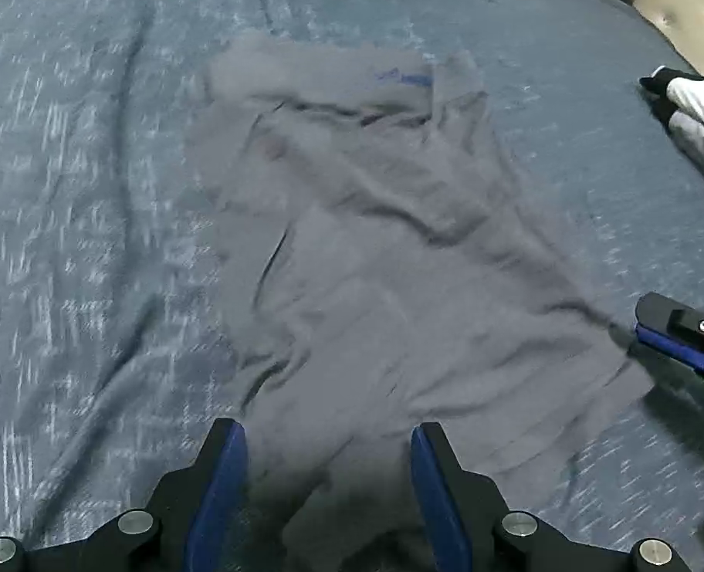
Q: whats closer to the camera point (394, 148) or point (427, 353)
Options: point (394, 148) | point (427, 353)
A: point (427, 353)
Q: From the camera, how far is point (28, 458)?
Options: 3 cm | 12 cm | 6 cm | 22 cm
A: 12 cm
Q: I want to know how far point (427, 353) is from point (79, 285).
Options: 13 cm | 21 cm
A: 13 cm
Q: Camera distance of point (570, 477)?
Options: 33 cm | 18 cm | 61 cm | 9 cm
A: 18 cm
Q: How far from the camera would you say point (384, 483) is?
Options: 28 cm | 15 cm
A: 15 cm
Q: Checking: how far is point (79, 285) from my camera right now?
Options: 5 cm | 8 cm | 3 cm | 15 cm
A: 15 cm
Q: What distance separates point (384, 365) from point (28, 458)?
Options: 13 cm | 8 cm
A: 13 cm
